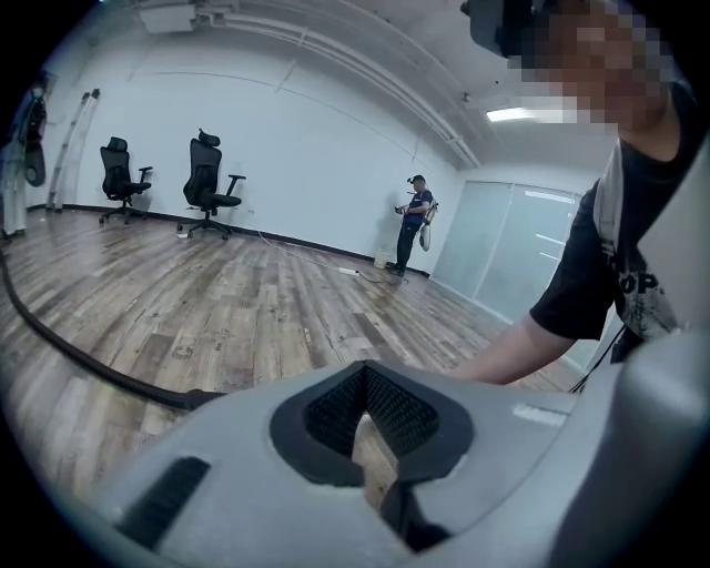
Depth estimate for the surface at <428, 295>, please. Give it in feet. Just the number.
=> 6.9
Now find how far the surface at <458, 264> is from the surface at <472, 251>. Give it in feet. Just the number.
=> 1.2
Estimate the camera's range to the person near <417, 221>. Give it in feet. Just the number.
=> 7.8
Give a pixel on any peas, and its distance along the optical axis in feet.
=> No peas visible
